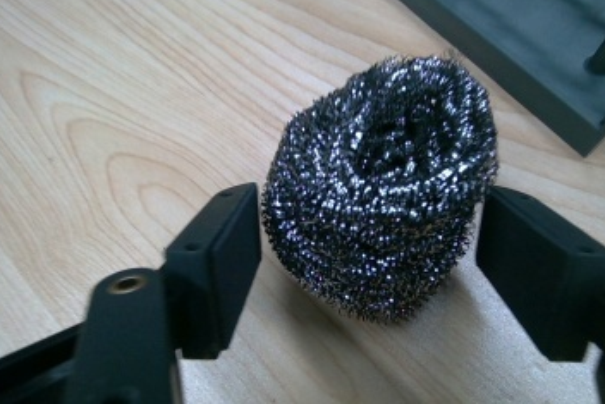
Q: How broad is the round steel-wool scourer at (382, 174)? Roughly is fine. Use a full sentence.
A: The round steel-wool scourer at (382, 174) is roughly 4 cm across.
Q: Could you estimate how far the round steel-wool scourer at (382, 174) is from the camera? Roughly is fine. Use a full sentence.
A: Looking through the camera, the round steel-wool scourer at (382, 174) is about 7 cm away.
